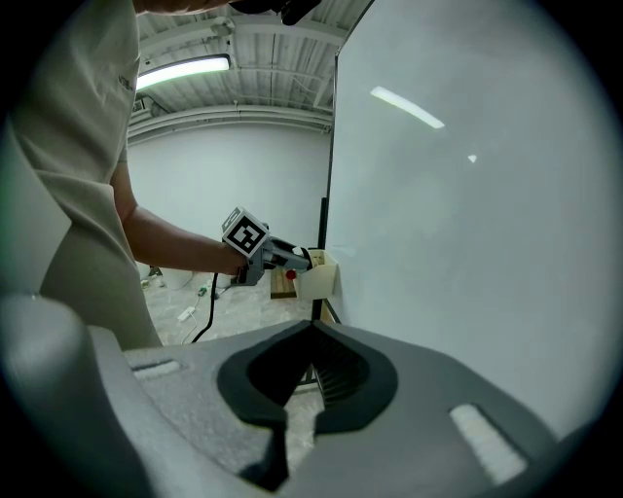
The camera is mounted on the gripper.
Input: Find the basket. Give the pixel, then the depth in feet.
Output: (319, 275), 1.2 feet
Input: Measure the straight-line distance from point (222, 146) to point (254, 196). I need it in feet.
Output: 3.4 feet
